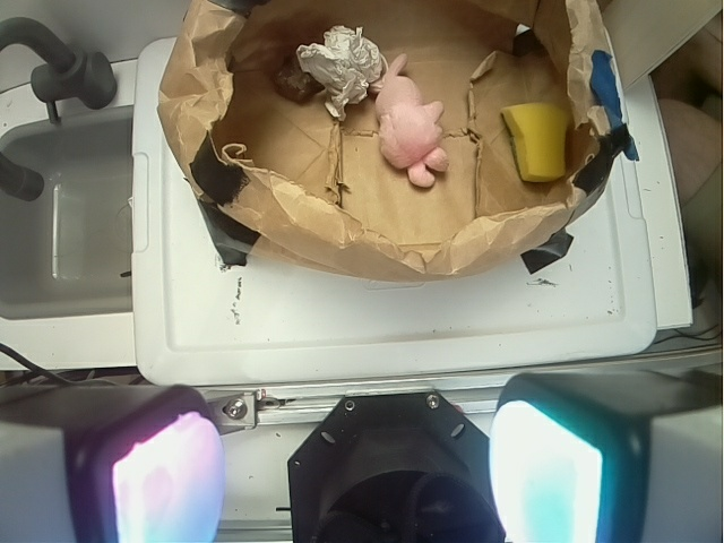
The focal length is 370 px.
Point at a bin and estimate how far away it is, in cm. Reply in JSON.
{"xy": [373, 243], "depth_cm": 17.6}
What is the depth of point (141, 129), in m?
0.309
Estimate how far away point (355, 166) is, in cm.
29.4
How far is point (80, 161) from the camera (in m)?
0.337
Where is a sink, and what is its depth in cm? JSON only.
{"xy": [68, 226], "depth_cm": 33.4}
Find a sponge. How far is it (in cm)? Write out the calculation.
Location: (537, 143)
Edges: (534, 103), (544, 182)
Size in the image = sqrt((544 - 534)^2 + (182 - 103)^2) = 80 px
Real size: about 5.9 cm
Depth = focal length * real size / size in the image = 370 * 5.9 / 80 = 27.3 cm
